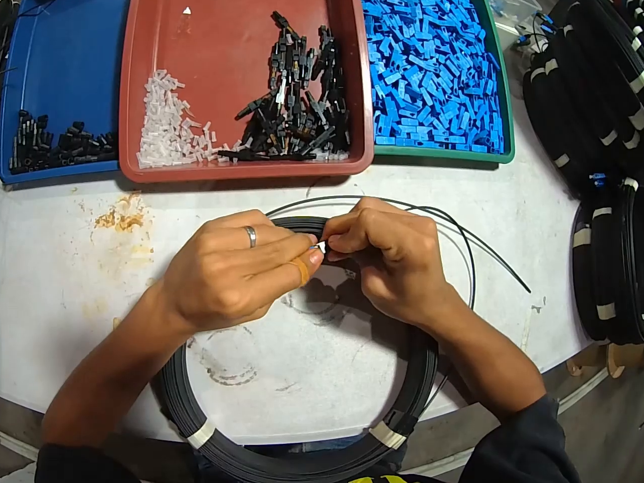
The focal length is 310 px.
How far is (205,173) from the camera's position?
29.5cm

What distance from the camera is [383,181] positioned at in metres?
0.355

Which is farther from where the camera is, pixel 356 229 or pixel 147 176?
pixel 147 176

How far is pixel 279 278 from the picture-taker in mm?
193

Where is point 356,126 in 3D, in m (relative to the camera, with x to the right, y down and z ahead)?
(0.039, -0.123, 0.316)

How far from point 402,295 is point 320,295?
0.112 meters

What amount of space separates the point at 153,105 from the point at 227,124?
0.091 m

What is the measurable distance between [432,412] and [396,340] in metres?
0.104

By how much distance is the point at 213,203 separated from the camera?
313 mm

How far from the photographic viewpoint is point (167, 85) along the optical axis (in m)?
0.291

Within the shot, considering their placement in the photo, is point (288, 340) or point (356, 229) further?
point (288, 340)

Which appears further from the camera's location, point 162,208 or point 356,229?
point 162,208

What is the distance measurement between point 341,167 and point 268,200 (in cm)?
8.5

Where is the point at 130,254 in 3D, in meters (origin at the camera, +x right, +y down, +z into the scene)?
(-0.203, 0.017, 0.286)

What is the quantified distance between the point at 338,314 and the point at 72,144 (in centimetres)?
38.1

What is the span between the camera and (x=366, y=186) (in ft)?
1.145

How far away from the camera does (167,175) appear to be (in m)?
0.283

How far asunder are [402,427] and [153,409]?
0.250m

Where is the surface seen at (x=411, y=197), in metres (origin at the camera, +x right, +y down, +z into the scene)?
(0.107, -0.051, 0.354)

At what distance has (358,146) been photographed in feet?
1.050

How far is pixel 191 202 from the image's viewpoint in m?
0.309
